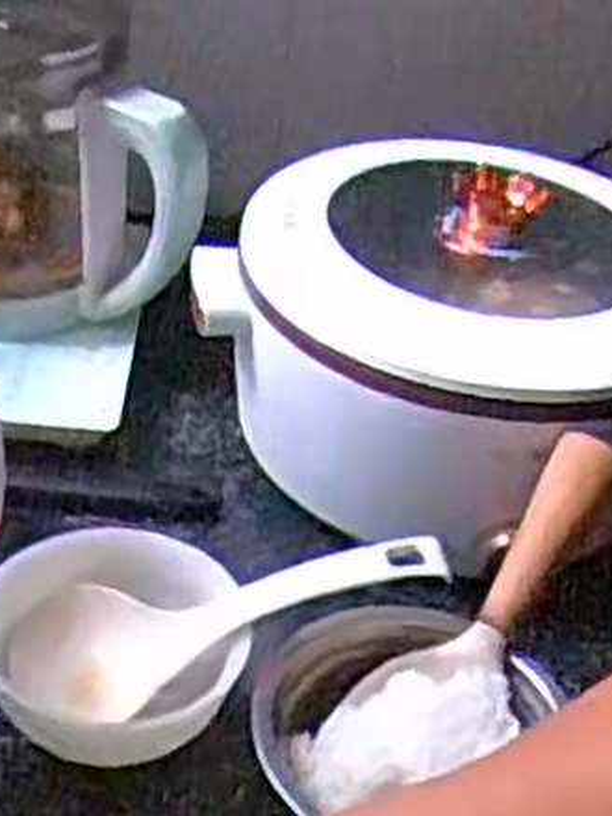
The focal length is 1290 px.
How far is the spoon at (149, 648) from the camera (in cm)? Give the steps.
Opposite edges: (7, 642), (447, 579)
True size parallel to the image plane ≈ 19.5 cm
Size in pixels = √((447 - 7)² + (642 - 579)²) = 444 px
Distance from the camera = focal length × true size / size in pixels = 1290 × 19.5 / 444 = 56.7 cm
